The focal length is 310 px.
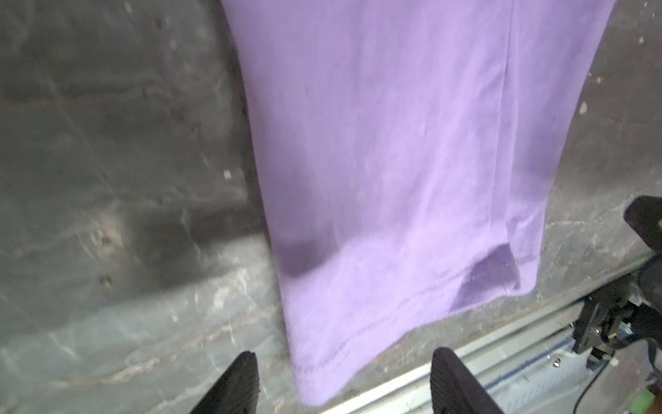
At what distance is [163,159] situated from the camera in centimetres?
10.1

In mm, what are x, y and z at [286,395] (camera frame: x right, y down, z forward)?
(-23, 91, 162)

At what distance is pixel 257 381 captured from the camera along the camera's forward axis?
9.8 cm

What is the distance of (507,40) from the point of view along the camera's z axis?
12.0 cm

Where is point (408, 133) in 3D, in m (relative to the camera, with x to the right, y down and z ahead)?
(0.031, -0.028, 0.119)

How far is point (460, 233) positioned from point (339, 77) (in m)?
0.096

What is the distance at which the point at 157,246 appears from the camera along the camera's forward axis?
110 mm

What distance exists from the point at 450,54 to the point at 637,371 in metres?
0.622

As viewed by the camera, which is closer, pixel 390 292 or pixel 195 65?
pixel 195 65

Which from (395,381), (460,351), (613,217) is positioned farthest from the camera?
(613,217)

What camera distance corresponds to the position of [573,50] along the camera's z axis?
143 millimetres

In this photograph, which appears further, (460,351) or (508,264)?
(460,351)

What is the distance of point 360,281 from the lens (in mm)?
140

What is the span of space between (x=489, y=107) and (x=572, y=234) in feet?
0.548

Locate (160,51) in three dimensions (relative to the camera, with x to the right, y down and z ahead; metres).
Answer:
(-0.049, -0.042, 0.090)

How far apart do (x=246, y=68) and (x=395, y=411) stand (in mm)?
218

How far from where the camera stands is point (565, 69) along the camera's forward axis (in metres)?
0.145

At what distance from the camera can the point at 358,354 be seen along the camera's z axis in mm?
156

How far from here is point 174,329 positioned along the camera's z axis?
0.407 ft

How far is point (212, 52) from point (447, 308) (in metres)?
0.160

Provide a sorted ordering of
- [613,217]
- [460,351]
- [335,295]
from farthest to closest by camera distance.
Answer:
[613,217]
[460,351]
[335,295]

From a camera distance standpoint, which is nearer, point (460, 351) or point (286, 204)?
point (286, 204)

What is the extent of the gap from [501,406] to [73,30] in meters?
0.376
